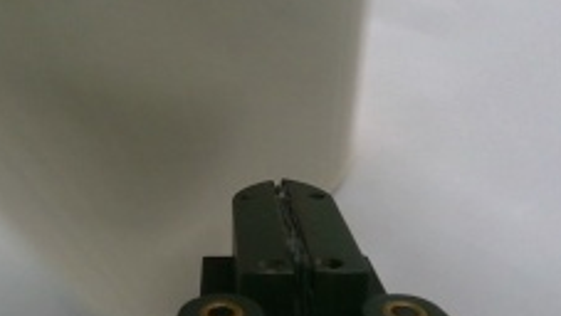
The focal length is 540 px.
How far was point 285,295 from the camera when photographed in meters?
0.076

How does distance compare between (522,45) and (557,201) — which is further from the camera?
(522,45)

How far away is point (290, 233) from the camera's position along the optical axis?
0.292 feet

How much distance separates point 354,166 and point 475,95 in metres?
0.049

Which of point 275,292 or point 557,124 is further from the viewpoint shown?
point 557,124

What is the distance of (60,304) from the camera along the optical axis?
145 millimetres

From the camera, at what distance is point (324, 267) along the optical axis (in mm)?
77

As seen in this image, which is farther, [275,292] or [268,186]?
[268,186]

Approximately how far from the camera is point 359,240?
0.154 metres

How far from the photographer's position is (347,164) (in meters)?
0.161

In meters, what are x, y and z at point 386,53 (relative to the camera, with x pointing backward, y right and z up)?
(-0.195, 0.036, 0.036)

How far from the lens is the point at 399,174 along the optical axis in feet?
0.544

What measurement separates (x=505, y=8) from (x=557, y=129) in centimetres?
5.5

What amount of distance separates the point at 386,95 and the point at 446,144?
0.026 meters

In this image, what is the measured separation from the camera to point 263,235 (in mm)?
85

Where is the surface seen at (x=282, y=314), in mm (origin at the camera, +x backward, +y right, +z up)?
(-77, 0, -23)

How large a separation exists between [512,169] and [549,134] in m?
0.018

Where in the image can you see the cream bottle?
(117, 85)
